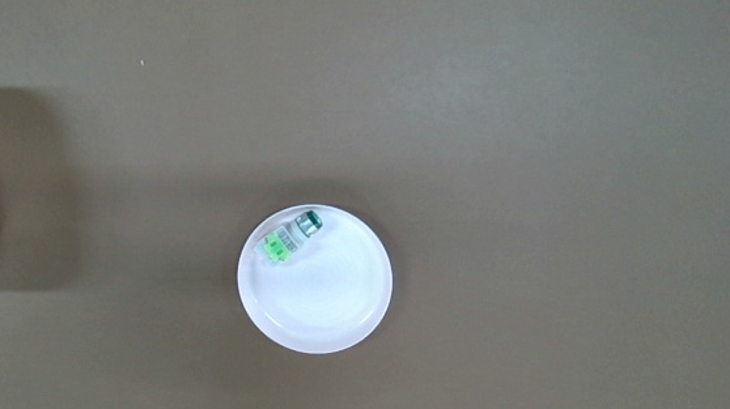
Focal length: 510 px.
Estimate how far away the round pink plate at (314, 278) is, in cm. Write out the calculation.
Real span ≈ 18.6 cm
Edge pixels: (237, 278), (393, 278)
Apparent span = 393 - 237 = 156 px
Depth = focal length * real span / apparent span = 510 * 18.6 / 156 = 60.8 cm
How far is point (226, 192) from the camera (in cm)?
60.6
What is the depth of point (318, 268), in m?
0.612
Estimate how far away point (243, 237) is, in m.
0.617
